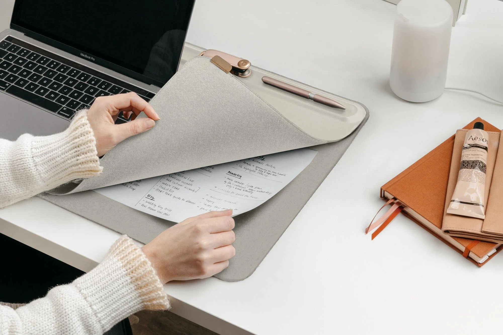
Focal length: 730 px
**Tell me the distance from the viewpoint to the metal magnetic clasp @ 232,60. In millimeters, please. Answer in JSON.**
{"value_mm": 1129}

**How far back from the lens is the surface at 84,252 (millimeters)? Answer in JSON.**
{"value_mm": 959}

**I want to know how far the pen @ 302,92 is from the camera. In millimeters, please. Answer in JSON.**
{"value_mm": 1095}

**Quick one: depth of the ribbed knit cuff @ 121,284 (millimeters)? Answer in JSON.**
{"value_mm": 920}

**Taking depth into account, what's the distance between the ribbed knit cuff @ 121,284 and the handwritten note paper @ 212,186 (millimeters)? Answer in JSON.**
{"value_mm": 189}

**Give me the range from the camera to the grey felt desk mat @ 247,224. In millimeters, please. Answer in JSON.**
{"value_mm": 976}

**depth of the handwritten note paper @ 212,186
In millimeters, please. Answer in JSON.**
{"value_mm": 1016}

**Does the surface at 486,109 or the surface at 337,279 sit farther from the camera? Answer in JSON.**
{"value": "surface at 486,109"}

